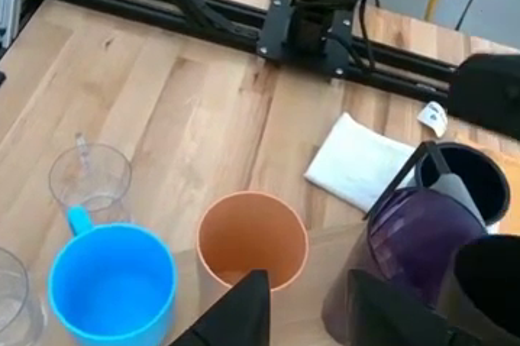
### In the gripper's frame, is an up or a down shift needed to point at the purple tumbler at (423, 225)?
Down.

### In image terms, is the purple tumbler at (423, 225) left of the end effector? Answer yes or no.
No.

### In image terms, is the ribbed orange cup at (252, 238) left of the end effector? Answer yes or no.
Yes.

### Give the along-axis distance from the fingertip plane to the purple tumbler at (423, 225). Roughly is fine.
18 cm.

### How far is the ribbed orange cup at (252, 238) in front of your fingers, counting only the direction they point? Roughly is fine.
24 cm.

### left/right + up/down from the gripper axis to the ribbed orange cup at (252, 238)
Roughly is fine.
Left by 2 cm, down by 10 cm.

